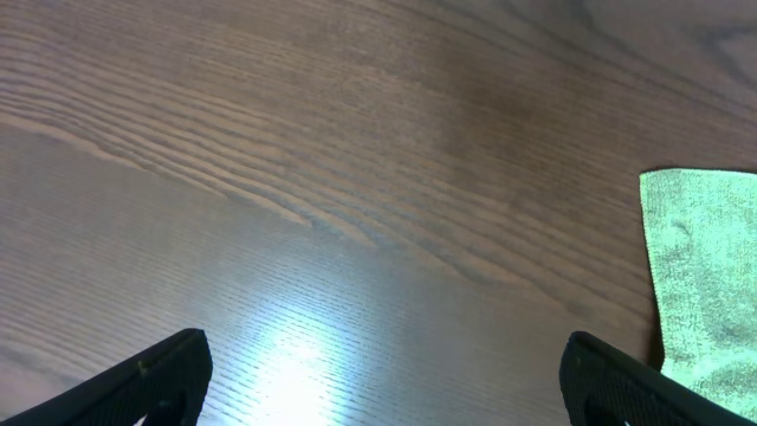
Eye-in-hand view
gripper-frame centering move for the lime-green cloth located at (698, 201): 26 centimetres right, then 5 centimetres down.
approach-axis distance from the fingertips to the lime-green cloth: 21 centimetres.
